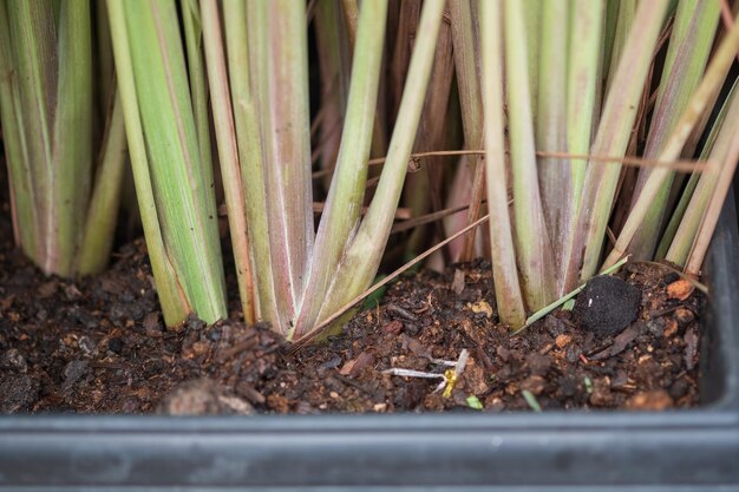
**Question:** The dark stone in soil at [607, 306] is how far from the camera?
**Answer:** 0.362 meters.

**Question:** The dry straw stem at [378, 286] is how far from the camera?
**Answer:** 0.374 meters.

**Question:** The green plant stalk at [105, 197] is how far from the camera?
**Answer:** 0.430 meters.

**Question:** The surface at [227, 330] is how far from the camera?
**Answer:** 0.366 meters.

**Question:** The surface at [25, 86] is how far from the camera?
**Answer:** 0.408 meters.

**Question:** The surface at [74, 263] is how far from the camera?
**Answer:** 0.444 meters.

